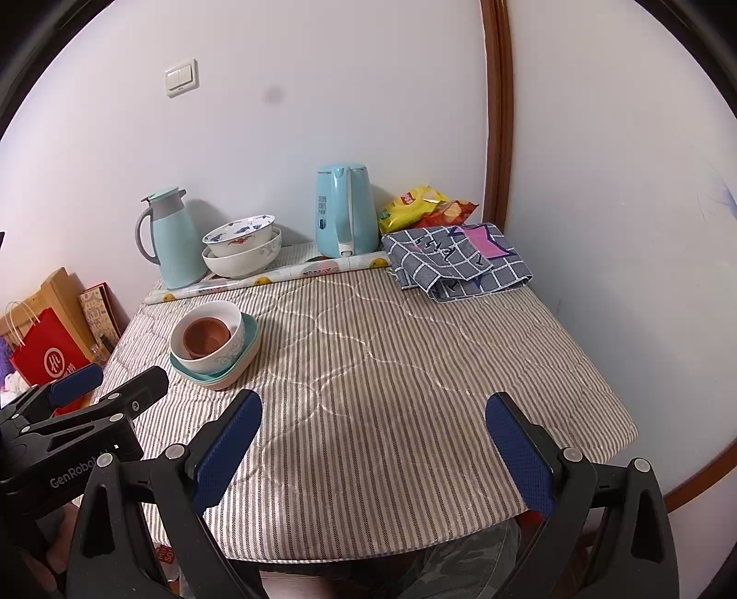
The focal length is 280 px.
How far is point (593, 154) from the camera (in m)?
0.35
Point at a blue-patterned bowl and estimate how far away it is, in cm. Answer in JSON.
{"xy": [240, 237], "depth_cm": 51.8}
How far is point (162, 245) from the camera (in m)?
0.51
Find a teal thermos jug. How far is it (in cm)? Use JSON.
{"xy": [168, 240], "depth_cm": 51.1}
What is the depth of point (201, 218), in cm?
62.8
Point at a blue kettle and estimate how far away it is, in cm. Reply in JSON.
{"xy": [346, 210], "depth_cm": 50.4}
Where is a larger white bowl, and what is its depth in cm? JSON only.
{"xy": [242, 263], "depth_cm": 53.2}
